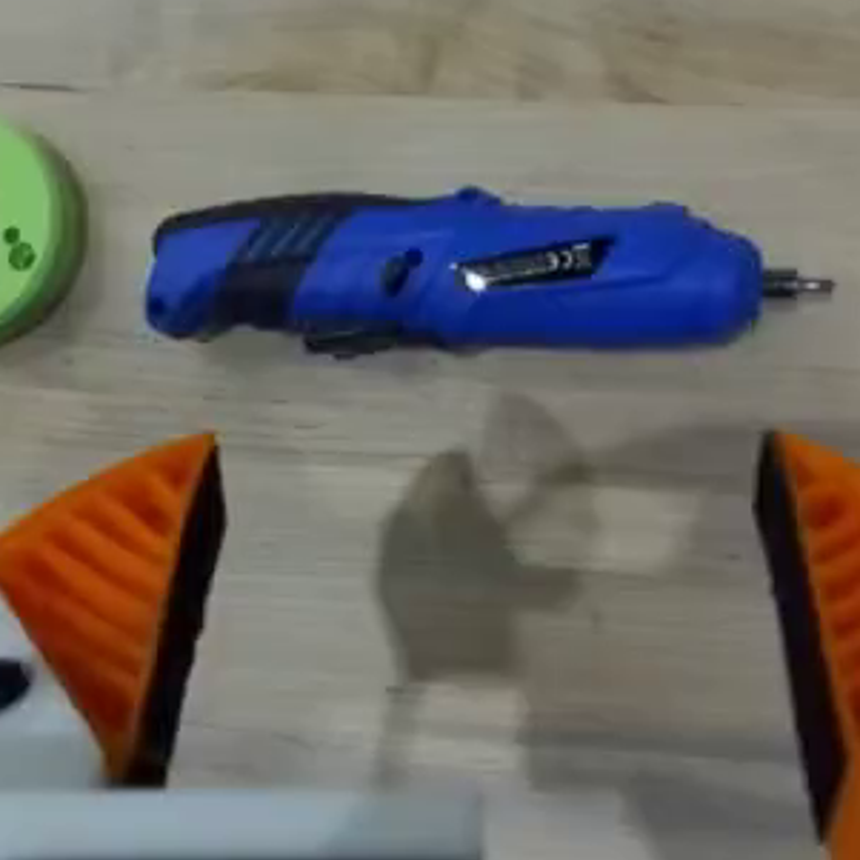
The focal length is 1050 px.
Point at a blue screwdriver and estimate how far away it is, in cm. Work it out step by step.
Location: (455, 275)
Opposite edges: (146, 278), (763, 265)
Size in pixels = sqrt((763 - 146)**2 + (278 - 265)**2) = 617 px
Actual size ~ 20.1 cm
Distance = focal length * actual size / size in pixels = 1050 * 20.1 / 617 = 34.2 cm
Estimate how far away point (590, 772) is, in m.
0.353
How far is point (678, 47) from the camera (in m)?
0.374
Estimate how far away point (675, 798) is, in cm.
34.9
